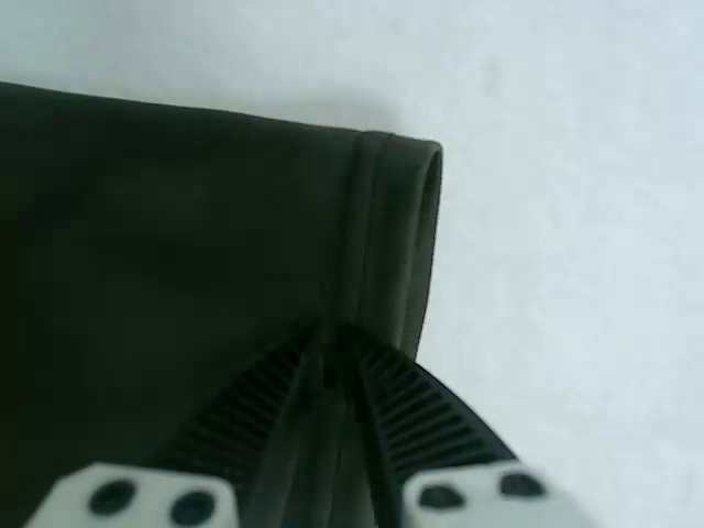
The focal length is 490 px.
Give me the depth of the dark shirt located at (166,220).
I'd say 5.1 in.
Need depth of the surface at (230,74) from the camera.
Maybe 5.5 in.
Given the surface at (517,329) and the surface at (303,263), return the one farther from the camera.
The surface at (517,329) is deeper.
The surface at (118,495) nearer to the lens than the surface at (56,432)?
Yes.
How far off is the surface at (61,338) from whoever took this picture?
5.4 in.
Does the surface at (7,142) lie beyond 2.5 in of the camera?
Yes.
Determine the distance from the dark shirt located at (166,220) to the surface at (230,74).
They're about 1.8 in apart.
